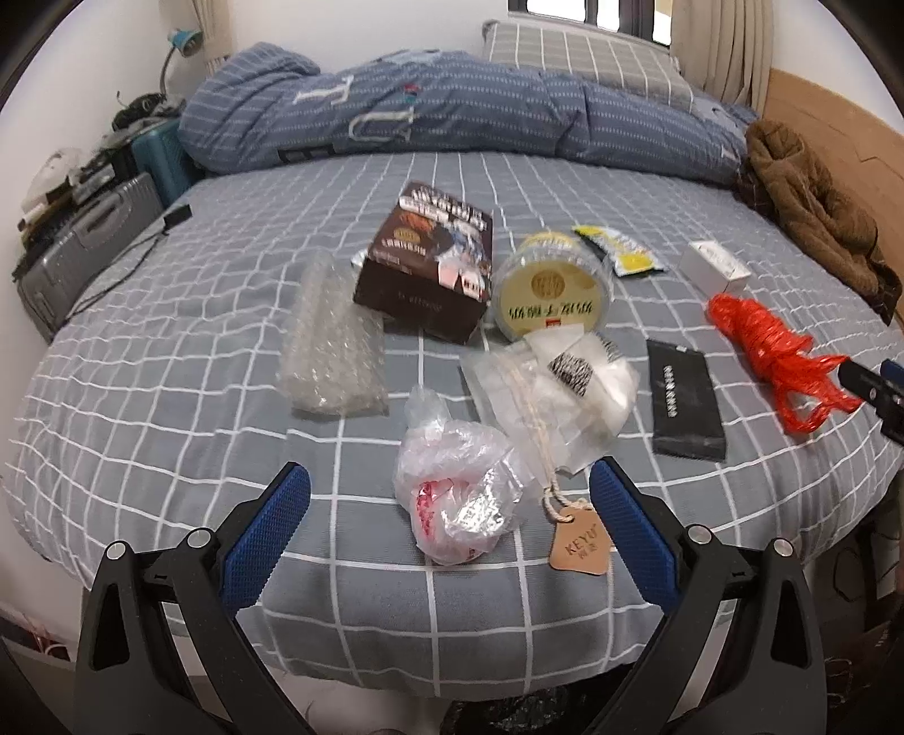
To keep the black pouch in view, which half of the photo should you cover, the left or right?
Left
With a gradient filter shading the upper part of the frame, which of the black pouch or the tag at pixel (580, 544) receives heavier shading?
The black pouch
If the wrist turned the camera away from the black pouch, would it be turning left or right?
Left
